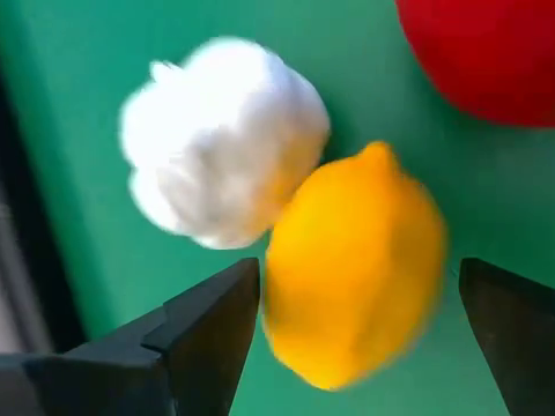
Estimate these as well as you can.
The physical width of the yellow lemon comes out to 5.7 centimeters.
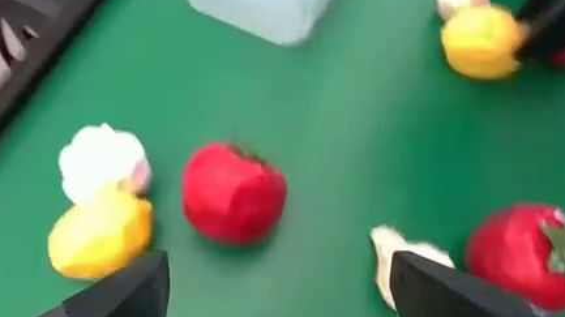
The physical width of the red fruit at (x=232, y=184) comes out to 6.6 centimeters.
